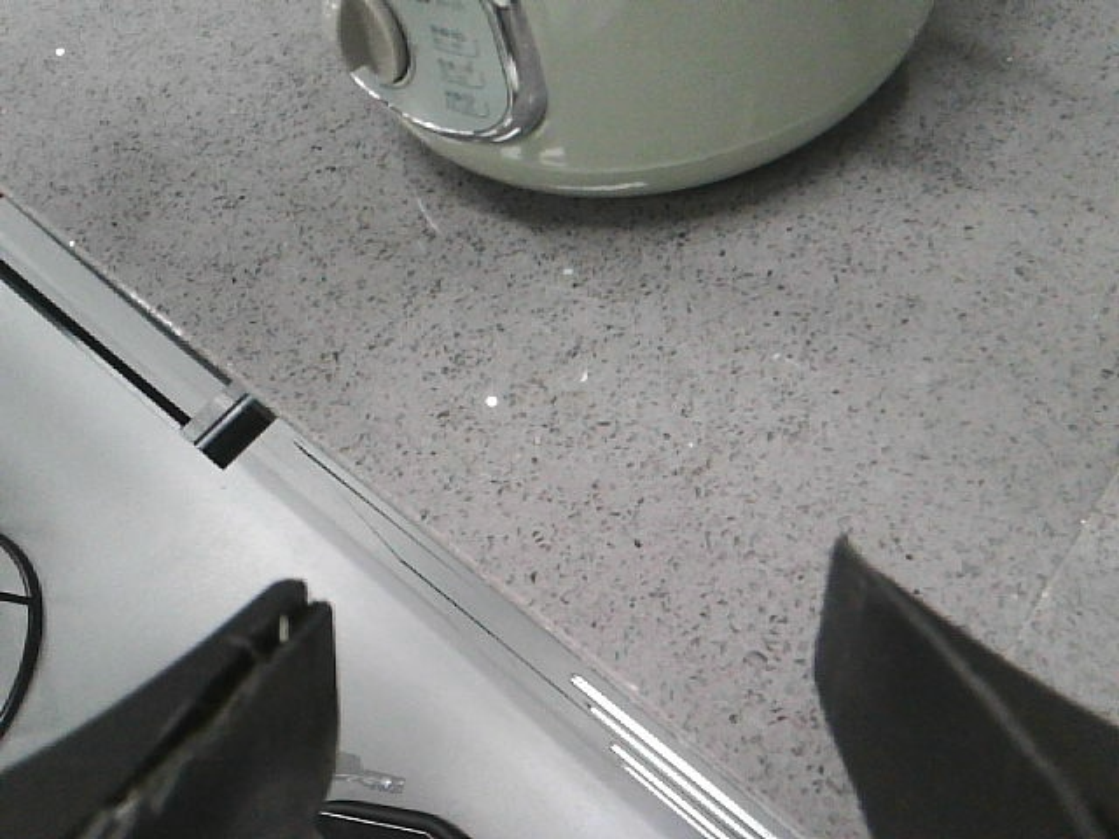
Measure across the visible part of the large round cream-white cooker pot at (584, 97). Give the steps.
Physical size ≈ 18.2 cm
Opposite edges: (373, 97), (866, 97)
Size in pixels = 866 − 373 = 493 px
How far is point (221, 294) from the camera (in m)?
0.356
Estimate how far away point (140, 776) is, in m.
0.071
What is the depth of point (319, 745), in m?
0.110
